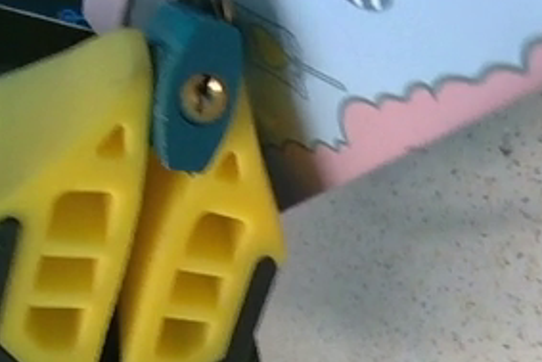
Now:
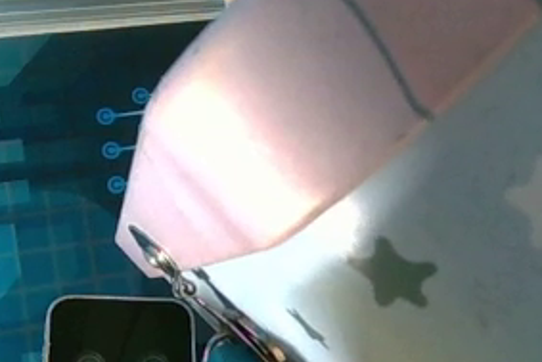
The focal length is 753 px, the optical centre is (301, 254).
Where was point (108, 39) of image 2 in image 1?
out of view
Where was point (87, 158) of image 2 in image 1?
out of view
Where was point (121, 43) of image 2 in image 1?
out of view
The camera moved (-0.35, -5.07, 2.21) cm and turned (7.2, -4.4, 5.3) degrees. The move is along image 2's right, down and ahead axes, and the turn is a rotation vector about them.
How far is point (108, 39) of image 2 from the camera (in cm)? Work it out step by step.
In image 1: out of view, so can't triangulate
Estimated depth ≈ 78.7 cm
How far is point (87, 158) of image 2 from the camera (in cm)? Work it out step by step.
In image 1: out of view, so can't triangulate
Estimated depth ≈ 76.3 cm
